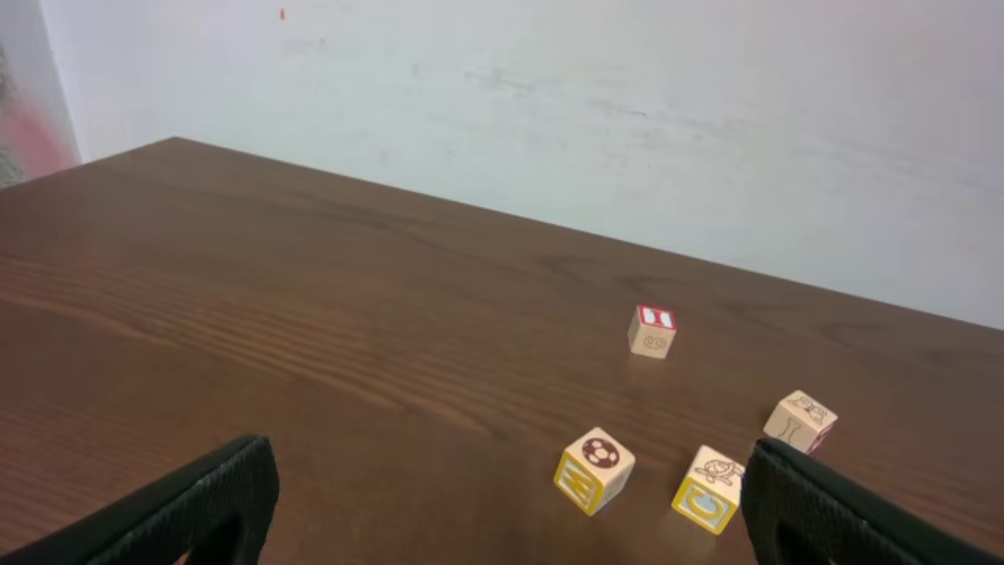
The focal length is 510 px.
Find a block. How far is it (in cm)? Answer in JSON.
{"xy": [598, 462], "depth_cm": 28.0}
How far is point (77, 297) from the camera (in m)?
0.369
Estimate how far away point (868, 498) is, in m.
0.069
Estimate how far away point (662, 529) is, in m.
0.285
